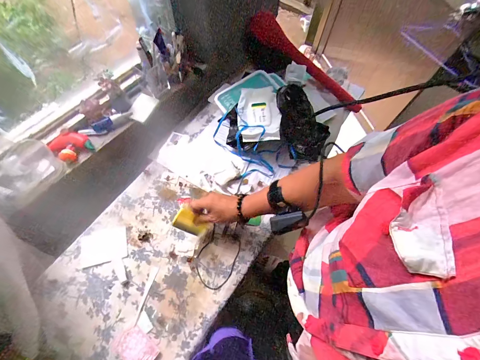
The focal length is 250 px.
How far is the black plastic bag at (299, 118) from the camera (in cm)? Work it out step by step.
Edges: (280, 87), (317, 159)
Actual span ≈ 23.1 cm
Span in the image = sqrt((317 - 280)^2 + (159 - 87)^2) = 81 px
Distance = focal length * actual span / span in the image = 250 * 23.1 / 81 = 71.3 cm
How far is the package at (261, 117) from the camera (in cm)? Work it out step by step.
Edges: (258, 88), (258, 141)
Actual span ≈ 15.3 cm
Span in the image = 141 - 88 = 53 px
Distance = focal length * actual span / span in the image = 250 * 15.3 / 53 = 72.2 cm
